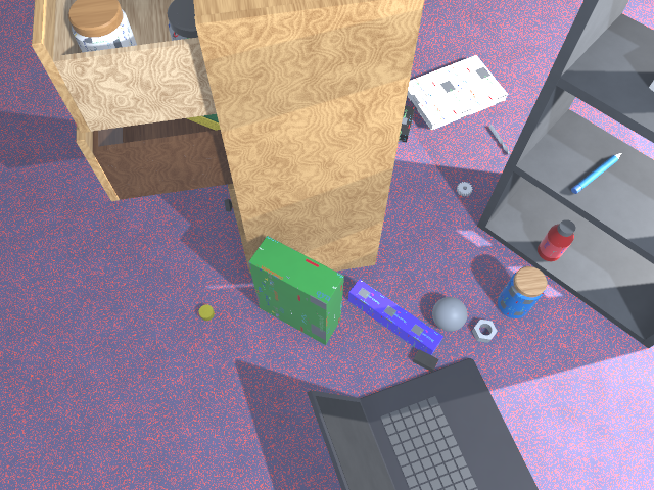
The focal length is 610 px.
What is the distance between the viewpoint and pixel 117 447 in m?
1.103

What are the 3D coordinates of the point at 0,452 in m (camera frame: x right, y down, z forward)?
(-0.602, 0.383, 1.096)

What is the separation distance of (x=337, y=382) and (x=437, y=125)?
654mm

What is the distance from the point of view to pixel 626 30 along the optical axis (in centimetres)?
94.2

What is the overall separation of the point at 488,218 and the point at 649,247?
1.052 ft

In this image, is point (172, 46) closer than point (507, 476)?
Yes

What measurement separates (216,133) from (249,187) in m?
0.121

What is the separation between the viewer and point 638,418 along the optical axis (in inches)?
44.88

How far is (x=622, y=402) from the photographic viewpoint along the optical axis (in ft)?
3.781

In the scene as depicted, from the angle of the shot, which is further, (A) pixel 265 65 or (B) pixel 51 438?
(B) pixel 51 438

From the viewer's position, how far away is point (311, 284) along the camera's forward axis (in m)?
1.016

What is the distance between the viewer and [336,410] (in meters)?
1.001

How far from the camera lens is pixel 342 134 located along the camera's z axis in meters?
0.857

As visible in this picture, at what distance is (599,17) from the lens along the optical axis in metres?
0.846

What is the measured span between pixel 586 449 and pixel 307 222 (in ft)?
2.134

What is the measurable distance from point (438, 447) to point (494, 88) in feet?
2.800

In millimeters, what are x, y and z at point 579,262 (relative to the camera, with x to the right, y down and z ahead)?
(518, 37, 1265)

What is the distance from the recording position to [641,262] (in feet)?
4.153

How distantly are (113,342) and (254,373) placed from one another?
291 mm

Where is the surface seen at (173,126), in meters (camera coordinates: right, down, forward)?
(-0.256, -0.198, 0.999)

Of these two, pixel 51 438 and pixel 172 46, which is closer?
pixel 172 46
